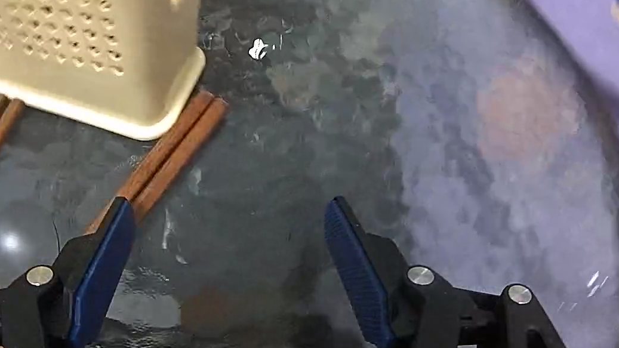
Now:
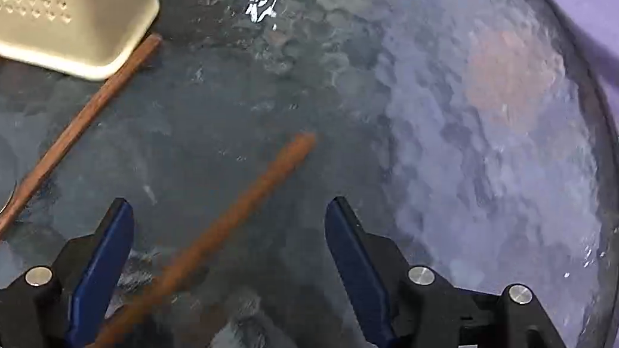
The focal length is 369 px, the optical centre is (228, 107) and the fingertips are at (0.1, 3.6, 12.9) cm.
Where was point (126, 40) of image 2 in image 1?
[174, 96]
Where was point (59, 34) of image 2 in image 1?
[103, 87]
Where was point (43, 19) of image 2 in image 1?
[87, 70]
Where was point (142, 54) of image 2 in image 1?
[195, 112]
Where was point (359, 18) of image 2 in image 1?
[377, 65]
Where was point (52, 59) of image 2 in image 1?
[90, 114]
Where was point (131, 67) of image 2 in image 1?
[184, 127]
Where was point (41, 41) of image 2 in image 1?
[79, 92]
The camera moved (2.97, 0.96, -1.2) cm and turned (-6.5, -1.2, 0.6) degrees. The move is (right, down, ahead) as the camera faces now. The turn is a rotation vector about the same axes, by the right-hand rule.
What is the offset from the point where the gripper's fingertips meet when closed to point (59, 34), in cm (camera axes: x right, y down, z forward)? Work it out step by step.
Match in image 1: (103, 87)
Lens distortion: too large to triangulate
Depth: about 15.3 cm
Right of the camera: about -7.7 cm
Down from the camera: about -3.3 cm
Offset = (right, down, depth) - fingertips = (-7.7, -3.3, 15.3) - (0.1, 3.6, 12.9) = (-7.8, -6.9, 2.4) cm
Would the fingertips close on that exact spot? no
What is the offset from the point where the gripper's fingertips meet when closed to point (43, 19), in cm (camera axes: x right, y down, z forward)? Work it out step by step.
Match in image 1: (87, 70)
Lens distortion: too large to triangulate
Depth: about 14.6 cm
Right of the camera: about -8.2 cm
Down from the camera: about -3.9 cm
Offset = (right, down, depth) - fingertips = (-8.2, -3.9, 14.6) - (0.1, 3.6, 12.9) = (-8.3, -7.5, 1.7) cm
Would the fingertips close on that exact spot? no
